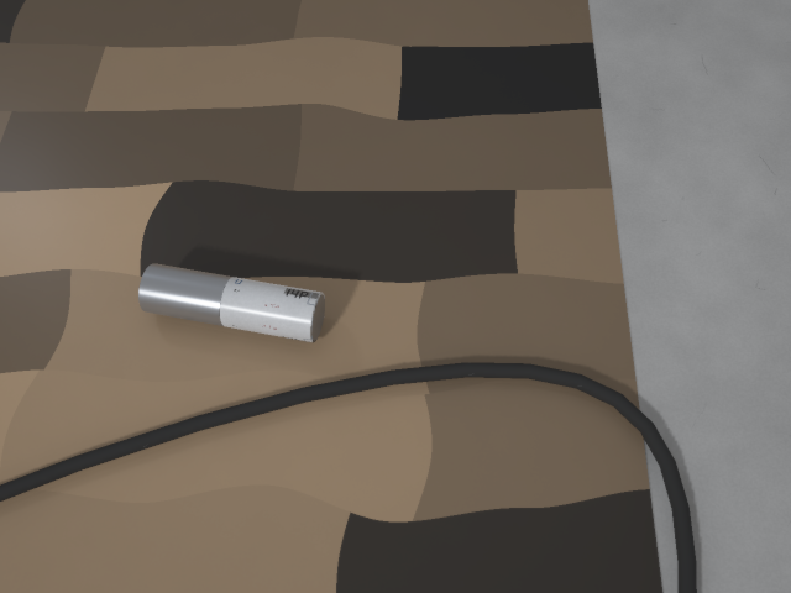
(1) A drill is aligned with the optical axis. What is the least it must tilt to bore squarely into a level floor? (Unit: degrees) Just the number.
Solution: 30
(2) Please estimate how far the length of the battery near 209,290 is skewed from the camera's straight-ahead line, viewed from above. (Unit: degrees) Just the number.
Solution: 75
